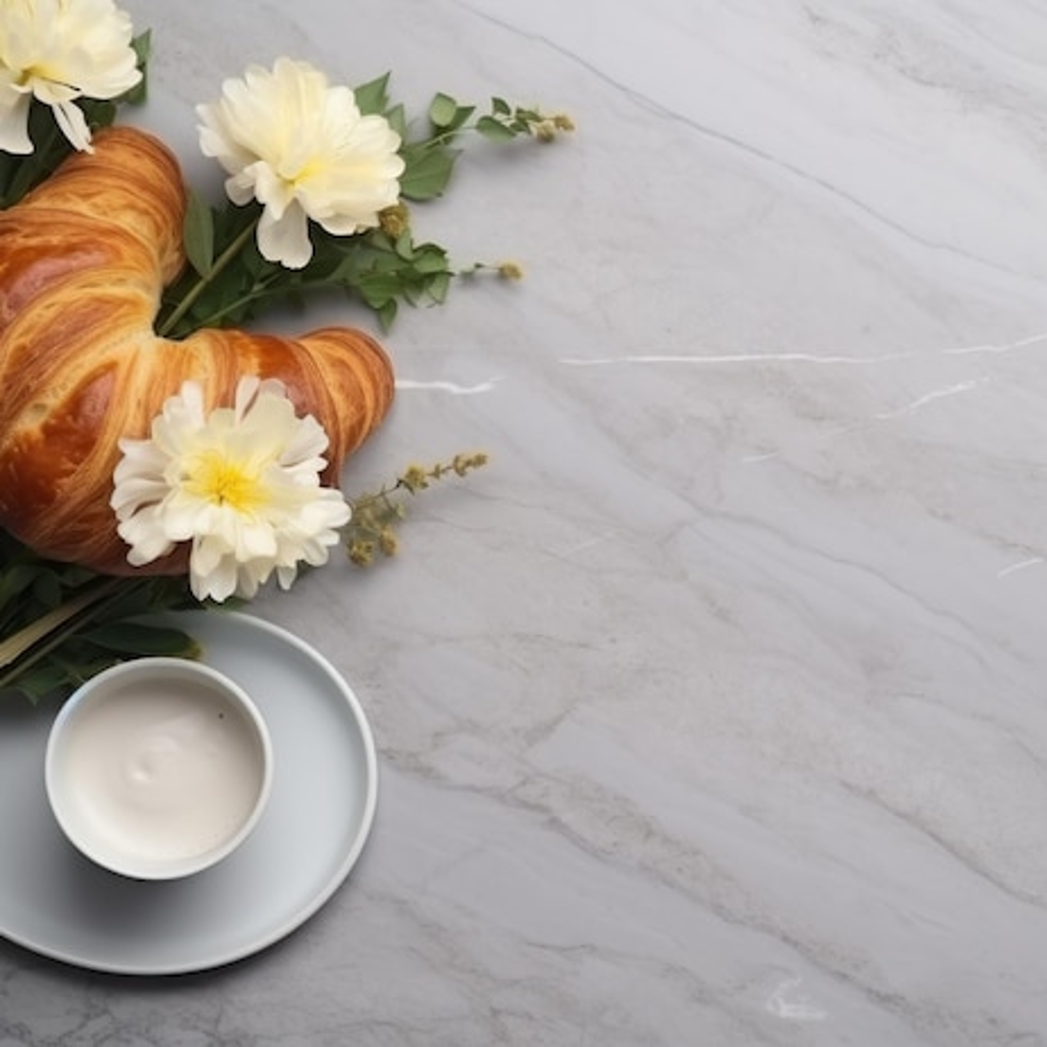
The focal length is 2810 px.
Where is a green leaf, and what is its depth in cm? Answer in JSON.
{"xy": [198, 234], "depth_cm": 100.0}
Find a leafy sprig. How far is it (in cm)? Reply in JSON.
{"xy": [345, 259], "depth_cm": 102.0}
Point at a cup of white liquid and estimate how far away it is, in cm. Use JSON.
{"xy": [159, 767], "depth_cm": 98.0}
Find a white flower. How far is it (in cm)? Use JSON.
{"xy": [230, 490], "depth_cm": 93.0}
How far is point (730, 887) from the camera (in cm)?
104.5
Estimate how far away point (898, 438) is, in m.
1.06
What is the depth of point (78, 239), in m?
0.96
